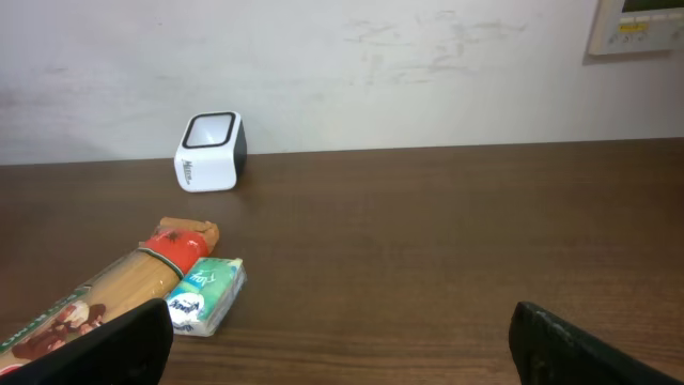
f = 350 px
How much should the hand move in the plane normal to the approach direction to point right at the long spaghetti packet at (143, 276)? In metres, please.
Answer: Left by 0.186 m, down by 0.137 m.
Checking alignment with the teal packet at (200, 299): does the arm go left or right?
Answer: Left.
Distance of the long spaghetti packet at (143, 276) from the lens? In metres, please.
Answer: Approximately 0.325 m.
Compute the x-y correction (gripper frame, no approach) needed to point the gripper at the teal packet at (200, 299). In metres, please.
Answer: Left by 0.121 m, down by 0.139 m.
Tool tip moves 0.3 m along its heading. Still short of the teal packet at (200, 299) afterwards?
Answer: Nope.
